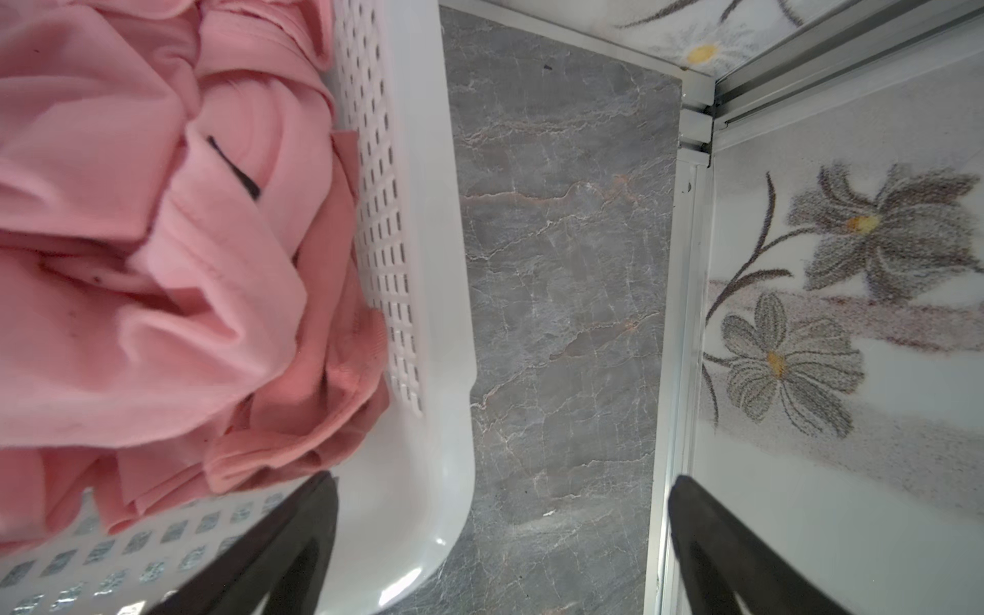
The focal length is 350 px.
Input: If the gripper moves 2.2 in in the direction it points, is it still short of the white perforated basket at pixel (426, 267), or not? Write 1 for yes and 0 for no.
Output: 0
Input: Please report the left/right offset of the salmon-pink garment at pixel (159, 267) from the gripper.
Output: Just about 3.5 in to the left.
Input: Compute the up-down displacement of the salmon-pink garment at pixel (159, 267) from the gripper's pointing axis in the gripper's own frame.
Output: 2.2 in up relative to the gripper axis.
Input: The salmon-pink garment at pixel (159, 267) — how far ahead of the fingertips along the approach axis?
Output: 0.8 in in the pointing direction.
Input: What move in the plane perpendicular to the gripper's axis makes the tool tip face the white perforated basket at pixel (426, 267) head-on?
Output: Jog 0.9 in to the left and 1.9 in up.
